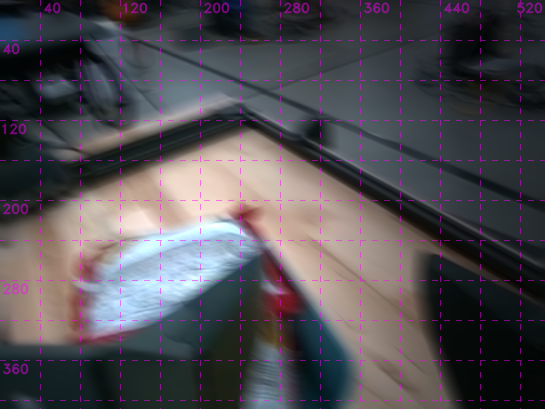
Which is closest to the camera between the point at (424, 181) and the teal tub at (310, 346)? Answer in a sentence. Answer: The teal tub at (310, 346) is closest.
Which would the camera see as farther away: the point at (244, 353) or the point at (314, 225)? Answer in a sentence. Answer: The point at (314, 225) is farther.
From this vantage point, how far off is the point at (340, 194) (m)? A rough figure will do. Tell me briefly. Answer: 0.50 metres from the camera.
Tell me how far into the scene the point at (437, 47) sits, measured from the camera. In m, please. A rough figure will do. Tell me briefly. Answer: Roughly 3.99 metres from the viewpoint.
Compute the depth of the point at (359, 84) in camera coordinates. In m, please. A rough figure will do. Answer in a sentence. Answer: I'd estimate 3.39 metres.
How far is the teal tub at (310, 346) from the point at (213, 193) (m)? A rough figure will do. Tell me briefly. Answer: Just about 0.31 metres.
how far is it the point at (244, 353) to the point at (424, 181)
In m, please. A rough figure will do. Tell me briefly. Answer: Just about 2.18 metres.
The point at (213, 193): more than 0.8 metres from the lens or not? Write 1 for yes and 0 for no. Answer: 0
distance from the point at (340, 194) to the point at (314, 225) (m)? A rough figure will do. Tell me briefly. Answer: Best guess: 0.07 metres.
